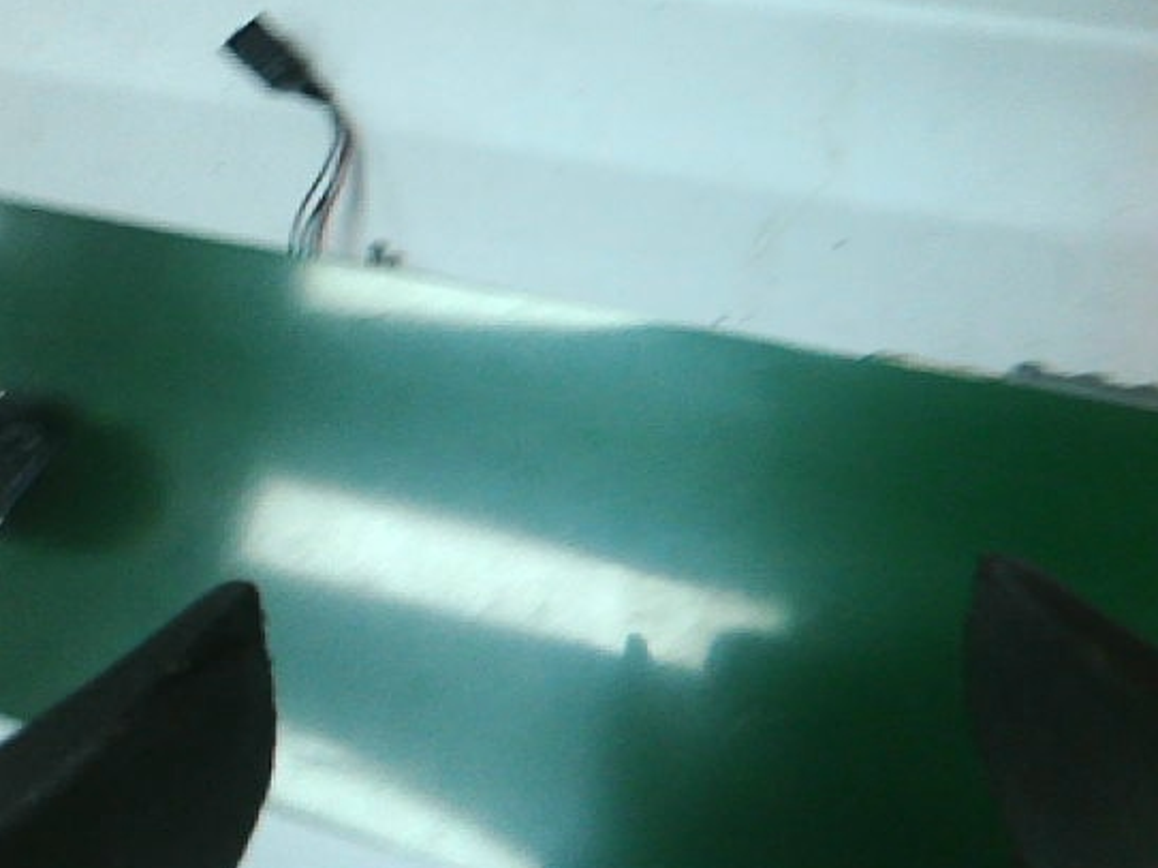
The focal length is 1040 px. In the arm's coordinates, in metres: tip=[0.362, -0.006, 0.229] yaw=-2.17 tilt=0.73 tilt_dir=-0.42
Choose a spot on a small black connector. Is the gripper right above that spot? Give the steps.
Small black connector: at (255, 43)
Where the gripper would land: (718, 700)
Error right in the picture ≈ -0.155 m
Error up in the picture ≈ 0.233 m
Picture right, in the arm's axes = (cos(yaw), sin(yaw)) = (cos(-2.17), sin(-2.17)) = (-0.564, -0.826)
Picture up, in the arm's axes = (-sin(yaw), cos(yaw)) = (0.826, -0.564)
Move = error right × picture right + error up × picture up = -0.155 × (-0.564, -0.826) + 0.233 × (0.826, -0.564) = (0.280, -0.003) m
Target = tip + move = (0.362, -0.006) + (0.280, -0.003) = (0.642, -0.009) m
Distance to move = √(0.280² + (-0.003)²) = 0.280 m
Lined up (within 0.02 m)? 0.280 ≥ 0.02, so no
